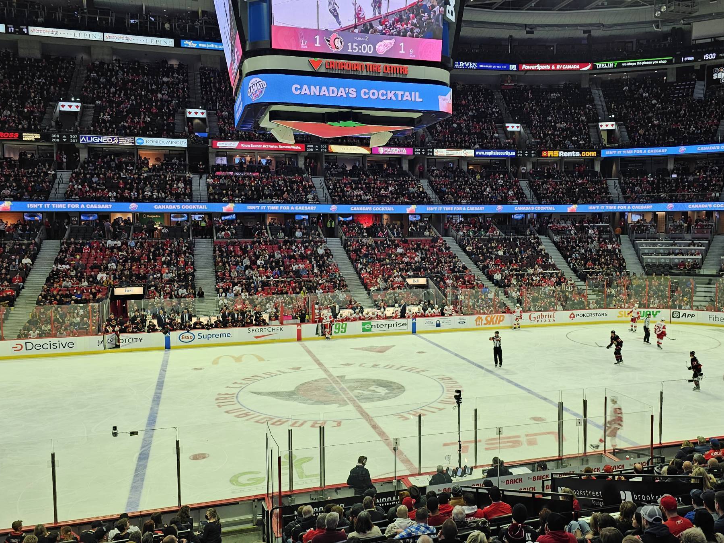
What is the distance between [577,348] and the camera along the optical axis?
25.5 meters

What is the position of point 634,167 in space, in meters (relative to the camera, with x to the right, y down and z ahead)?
(23.30, -8.91, 50.75)

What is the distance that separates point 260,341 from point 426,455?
1904 cm

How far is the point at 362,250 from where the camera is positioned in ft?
128

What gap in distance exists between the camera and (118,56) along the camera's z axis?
4873 centimetres

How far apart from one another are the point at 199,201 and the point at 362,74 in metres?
26.6

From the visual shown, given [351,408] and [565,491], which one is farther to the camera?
[351,408]

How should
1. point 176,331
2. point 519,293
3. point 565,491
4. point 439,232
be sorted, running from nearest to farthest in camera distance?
1. point 565,491
2. point 176,331
3. point 519,293
4. point 439,232

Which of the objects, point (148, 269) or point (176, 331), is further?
point (148, 269)

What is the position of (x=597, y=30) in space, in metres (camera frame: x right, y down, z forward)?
(21.21, -21.64, 53.48)

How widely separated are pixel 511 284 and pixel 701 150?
69.4 feet

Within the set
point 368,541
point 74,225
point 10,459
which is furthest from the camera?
point 74,225

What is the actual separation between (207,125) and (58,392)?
2960 centimetres

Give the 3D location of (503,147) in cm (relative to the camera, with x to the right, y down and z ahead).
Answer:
(1151, -1008, 4879)

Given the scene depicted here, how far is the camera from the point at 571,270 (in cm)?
4024

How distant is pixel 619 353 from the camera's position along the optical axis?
21786 mm

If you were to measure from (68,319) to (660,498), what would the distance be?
81.8 ft

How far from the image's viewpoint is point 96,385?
2033cm

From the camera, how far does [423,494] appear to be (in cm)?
909

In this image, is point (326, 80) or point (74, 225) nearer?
point (326, 80)

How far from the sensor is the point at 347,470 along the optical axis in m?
9.92

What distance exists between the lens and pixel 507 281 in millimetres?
36337

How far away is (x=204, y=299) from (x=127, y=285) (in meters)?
6.57
